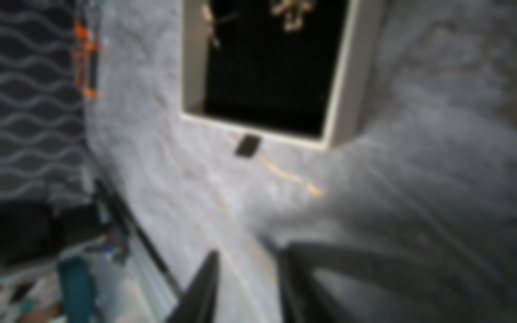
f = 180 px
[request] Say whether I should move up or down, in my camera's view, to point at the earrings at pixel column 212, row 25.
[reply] up
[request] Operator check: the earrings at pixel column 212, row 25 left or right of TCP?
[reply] left
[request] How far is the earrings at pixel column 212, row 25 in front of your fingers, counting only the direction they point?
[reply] 3.4 cm
